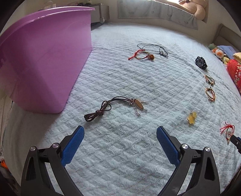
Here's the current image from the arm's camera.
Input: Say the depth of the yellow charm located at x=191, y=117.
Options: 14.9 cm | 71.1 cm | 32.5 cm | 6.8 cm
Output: 14.9 cm
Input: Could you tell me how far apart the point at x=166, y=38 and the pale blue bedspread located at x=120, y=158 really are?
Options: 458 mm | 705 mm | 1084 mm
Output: 705 mm
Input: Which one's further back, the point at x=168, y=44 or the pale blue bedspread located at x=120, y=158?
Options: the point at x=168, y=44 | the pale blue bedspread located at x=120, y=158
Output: the point at x=168, y=44
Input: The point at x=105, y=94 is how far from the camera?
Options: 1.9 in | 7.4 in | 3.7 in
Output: 7.4 in
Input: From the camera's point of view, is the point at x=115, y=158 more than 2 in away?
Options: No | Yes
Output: Yes
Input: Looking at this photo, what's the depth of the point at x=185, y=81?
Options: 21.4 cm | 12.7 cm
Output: 21.4 cm
